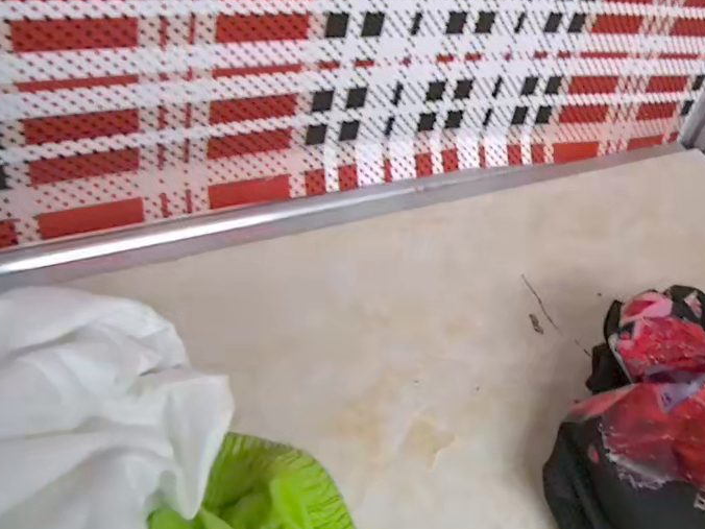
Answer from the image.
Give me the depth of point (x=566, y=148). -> Around 755 mm.
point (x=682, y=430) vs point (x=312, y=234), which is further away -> Point (x=312, y=234).
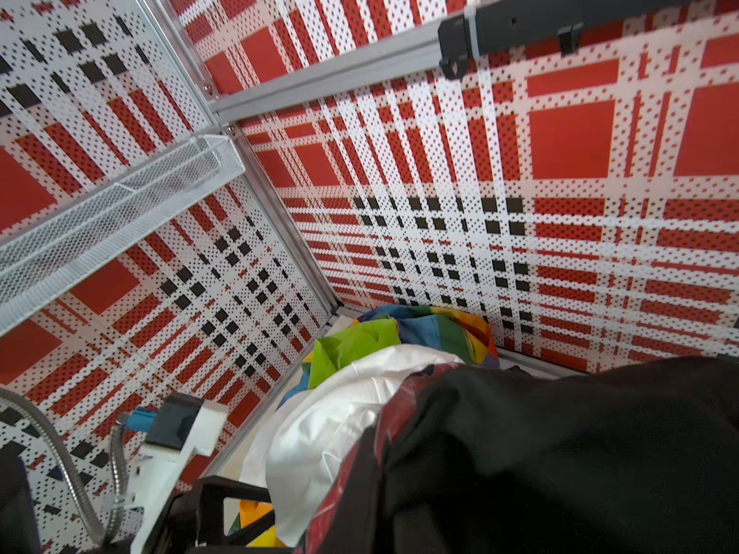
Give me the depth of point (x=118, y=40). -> Around 453 mm.
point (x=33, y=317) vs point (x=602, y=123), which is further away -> Point (x=33, y=317).
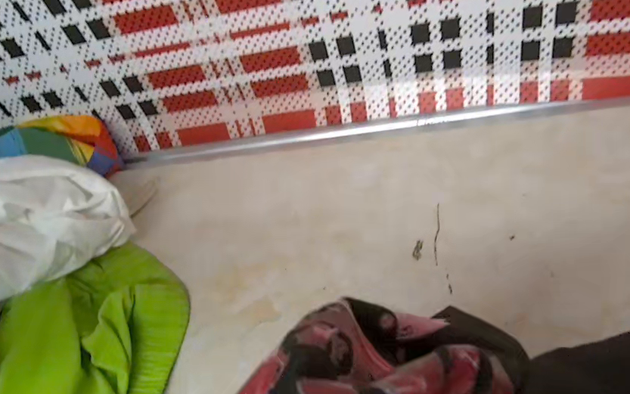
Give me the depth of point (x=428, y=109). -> Around 581 mm.
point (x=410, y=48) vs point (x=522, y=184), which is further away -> Point (x=410, y=48).
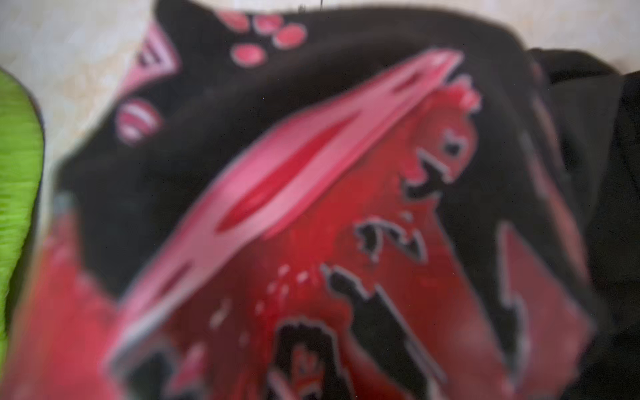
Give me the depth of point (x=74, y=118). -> Around 166 mm.
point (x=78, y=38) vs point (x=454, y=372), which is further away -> Point (x=78, y=38).
